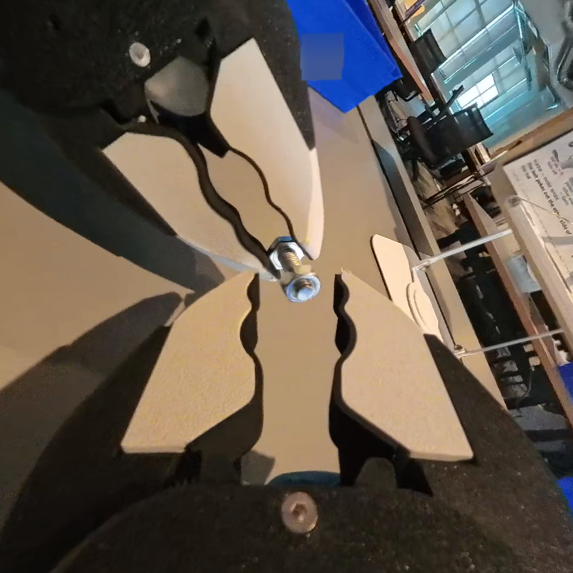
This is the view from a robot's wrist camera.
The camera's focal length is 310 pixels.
The distance from the camera to the point at (31,79) is 103 millimeters.
A string stretched from the point at (303,104) to the point at (418,152) would measure 3829 millimeters.
Of the point at (28,357) and the point at (418,152), nearest the camera position is the point at (28,357).
Seen from the camera, the point at (392,97) lies at a depth of 4919 millimeters.
